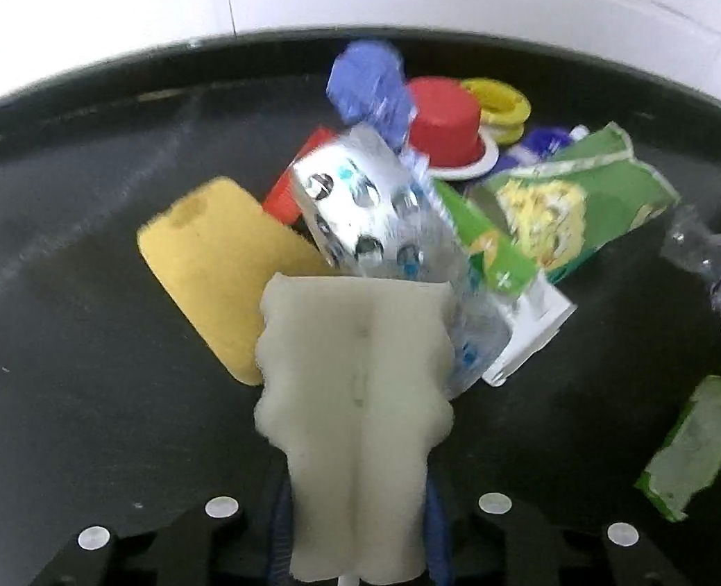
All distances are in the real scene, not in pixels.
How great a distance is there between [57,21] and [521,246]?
15.32 inches

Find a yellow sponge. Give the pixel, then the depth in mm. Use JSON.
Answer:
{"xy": [211, 257], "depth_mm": 188}

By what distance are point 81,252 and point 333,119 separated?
0.192 m

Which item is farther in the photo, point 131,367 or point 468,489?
point 131,367

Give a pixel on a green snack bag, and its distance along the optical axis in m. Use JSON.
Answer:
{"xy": [565, 210], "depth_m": 0.186}

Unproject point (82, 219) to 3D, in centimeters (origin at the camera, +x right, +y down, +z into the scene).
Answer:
(-18.7, -5.3, 24.1)

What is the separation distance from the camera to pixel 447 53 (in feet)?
0.965

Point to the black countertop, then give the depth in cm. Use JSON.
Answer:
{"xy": [40, 356], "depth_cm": 19.2}

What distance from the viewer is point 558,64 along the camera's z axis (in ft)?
0.961

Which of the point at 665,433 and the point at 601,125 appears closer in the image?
the point at 665,433

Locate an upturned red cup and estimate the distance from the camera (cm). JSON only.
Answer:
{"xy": [445, 122], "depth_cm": 22.4}

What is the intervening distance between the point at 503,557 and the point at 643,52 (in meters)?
0.414

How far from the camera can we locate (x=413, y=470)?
91mm

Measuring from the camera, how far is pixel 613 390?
191mm

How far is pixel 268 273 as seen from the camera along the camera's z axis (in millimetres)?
183

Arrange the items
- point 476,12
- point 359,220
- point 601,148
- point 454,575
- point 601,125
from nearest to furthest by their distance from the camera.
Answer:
1. point 454,575
2. point 359,220
3. point 601,148
4. point 476,12
5. point 601,125

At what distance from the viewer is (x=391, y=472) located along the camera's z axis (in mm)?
91

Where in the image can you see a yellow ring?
(502, 109)

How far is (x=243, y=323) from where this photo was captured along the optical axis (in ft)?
0.574

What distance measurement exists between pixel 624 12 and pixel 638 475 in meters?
0.347

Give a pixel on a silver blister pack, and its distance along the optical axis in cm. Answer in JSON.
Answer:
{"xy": [372, 210], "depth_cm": 15.5}

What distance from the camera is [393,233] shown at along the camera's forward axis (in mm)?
158

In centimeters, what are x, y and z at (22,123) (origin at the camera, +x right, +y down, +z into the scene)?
(-33.3, -17.6, 30.1)
